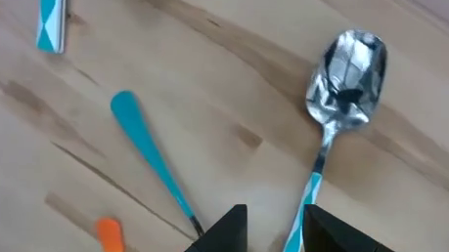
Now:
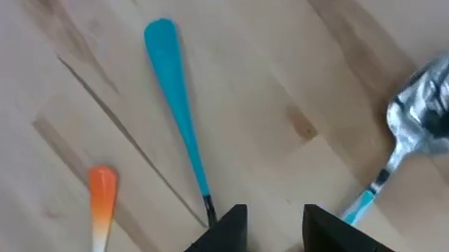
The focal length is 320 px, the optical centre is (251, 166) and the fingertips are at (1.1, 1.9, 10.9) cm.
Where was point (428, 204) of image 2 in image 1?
[369, 169]
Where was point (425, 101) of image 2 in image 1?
[327, 91]
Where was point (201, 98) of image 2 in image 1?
[165, 140]
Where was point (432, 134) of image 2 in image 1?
[344, 114]
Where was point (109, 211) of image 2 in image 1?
out of view
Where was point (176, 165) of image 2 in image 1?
[162, 199]
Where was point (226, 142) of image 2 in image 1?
[194, 168]
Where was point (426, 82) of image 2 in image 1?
[321, 79]
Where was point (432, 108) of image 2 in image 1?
[334, 96]
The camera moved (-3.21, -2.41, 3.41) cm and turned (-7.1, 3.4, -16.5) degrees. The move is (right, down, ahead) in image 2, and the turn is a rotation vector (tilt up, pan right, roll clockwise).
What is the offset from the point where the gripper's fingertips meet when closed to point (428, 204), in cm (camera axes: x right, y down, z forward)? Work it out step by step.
In image 1: (369, 169)
Lens distortion: small
Corrected for the turn = (369, 169) rotated by (7.1, -3.4, 16.5) degrees = (348, 160)
Shift in x = 348 - 428 = -80 px
Pixels from centre = 348 - 251 = 97 px
Depth = (focal length * move right - pixels from centre * move ahead) / shift = (320 * (-3.21) - 97 * 3.41) / (-80) = (-1027.2 - 330.77) / (-80) = -1357.97 / (-80) = 17.0 cm
Right of the camera = (x - centre x) * depth / focal length = (428 - 251) * 17.0 / 320 = 9.4 cm
Down from the camera = (y - centre y) * depth / focal length = (204 - 166) * 17.0 / 320 = 2.0 cm
From the fingertips = (right, down, depth) - fingertips = (9.4, 2.0, 17.0) - (1.1, 1.9, 10.9) = (8.3, 0.1, 6.1) cm
Would closing now pinch that exact spot? no
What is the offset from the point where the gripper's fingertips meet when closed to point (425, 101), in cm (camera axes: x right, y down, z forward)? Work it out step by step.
In image 1: (327, 91)
Lens distortion: small
Corrected for the turn = (327, 91) rotated by (7.1, -3.4, 16.5) degrees = (334, 73)
Shift in x = 334 - 425 = -91 px
Pixels from centre = 334 - 251 = 83 px
Depth = (focal length * move right - pixels from centre * move ahead) / shift = (320 * (-3.21) - 83 * 3.41) / (-91) = (-1027.2 - 283.03) / (-91) = -1310.23 / (-91) = 14.4 cm
Right of the camera = (x - centre x) * depth / focal length = (425 - 251) * 14.4 / 320 = 7.8 cm
Down from the camera = (y - centre y) * depth / focal length = (101 - 166) * 14.4 / 320 = -2.9 cm
From the fingertips = (right, down, depth) - fingertips = (7.8, -2.9, 14.4) - (1.1, 1.9, 10.9) = (6.7, -4.8, 3.5) cm
Would closing now pinch that exact spot? no
